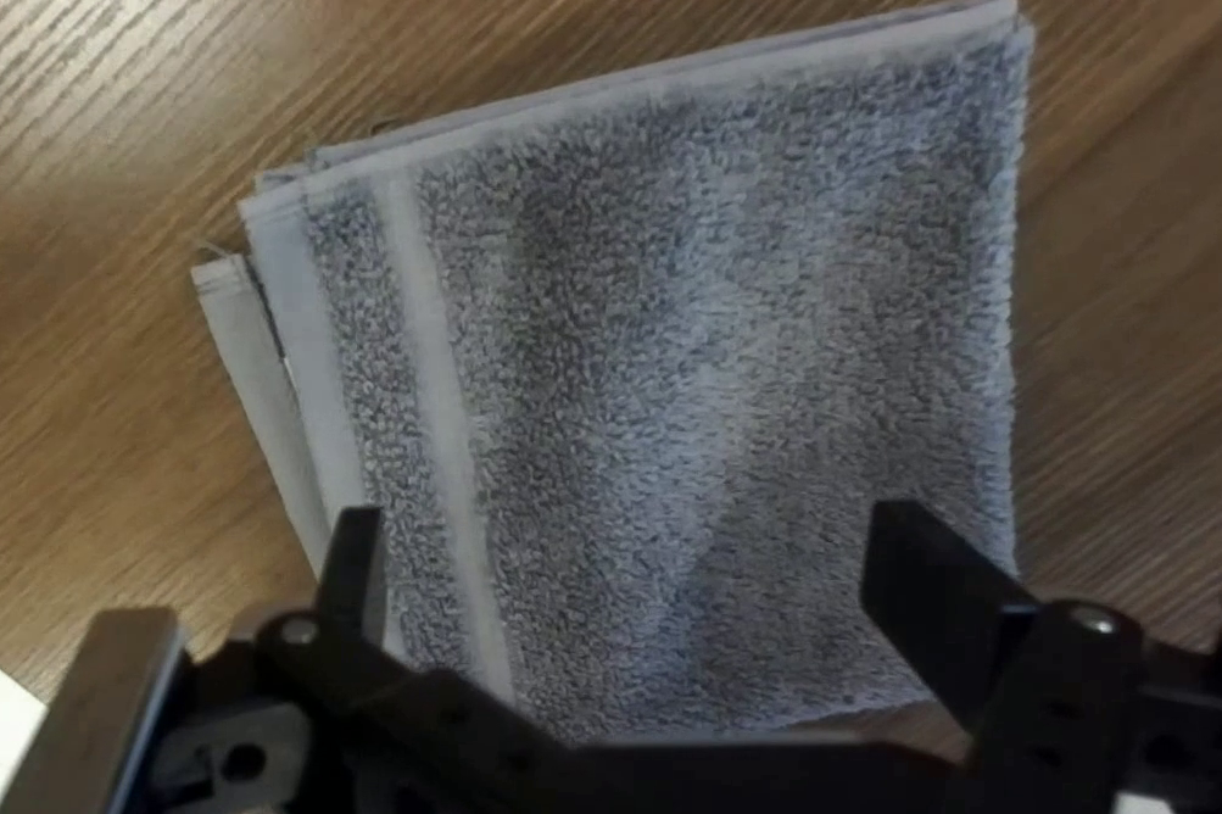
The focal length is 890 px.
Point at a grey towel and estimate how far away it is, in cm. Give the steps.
Position in the image: (637, 284)
Edges: (317, 476), (1007, 336)
Apparent size = sqrt((1007 - 317)^2 + (476 - 336)^2) = 704 px
Actual size: about 17.6 cm
Depth = focal length * actual size / apparent size = 890 * 17.6 / 704 = 22.3 cm
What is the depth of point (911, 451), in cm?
23.4
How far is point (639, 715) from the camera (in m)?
0.264
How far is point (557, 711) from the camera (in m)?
0.262
